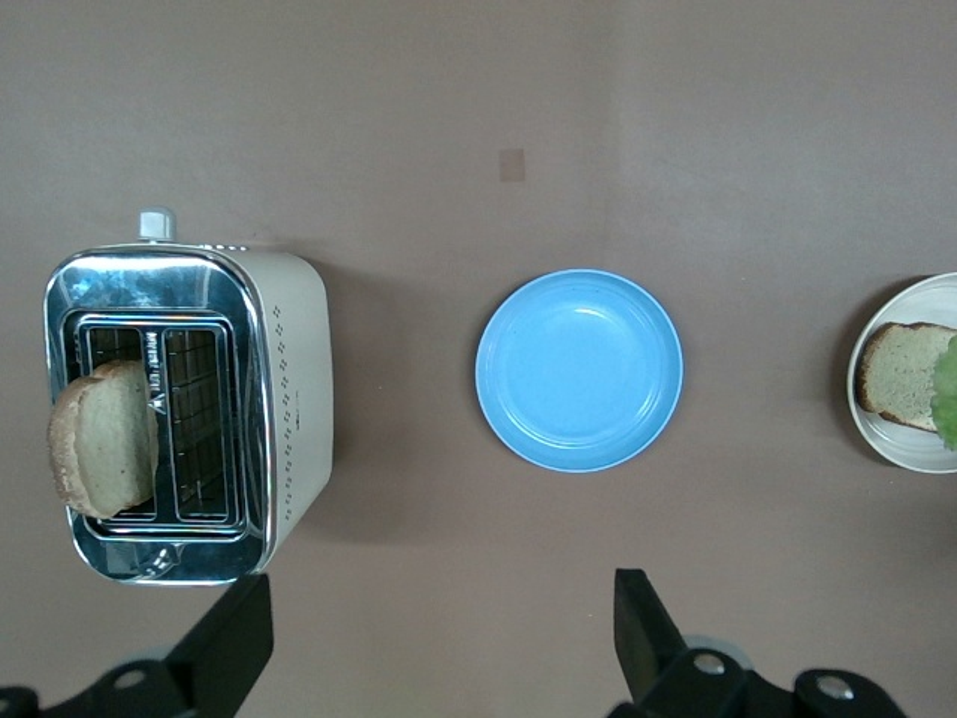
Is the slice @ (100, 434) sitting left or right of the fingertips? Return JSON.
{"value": "left"}

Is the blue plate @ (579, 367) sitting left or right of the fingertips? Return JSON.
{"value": "right"}

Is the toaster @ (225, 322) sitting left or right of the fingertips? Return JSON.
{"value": "left"}

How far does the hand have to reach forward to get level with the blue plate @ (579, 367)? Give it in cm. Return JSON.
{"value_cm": 41.4}

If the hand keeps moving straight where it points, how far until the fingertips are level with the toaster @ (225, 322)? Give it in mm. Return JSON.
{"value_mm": 232}

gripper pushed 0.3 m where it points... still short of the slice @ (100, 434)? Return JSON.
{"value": false}

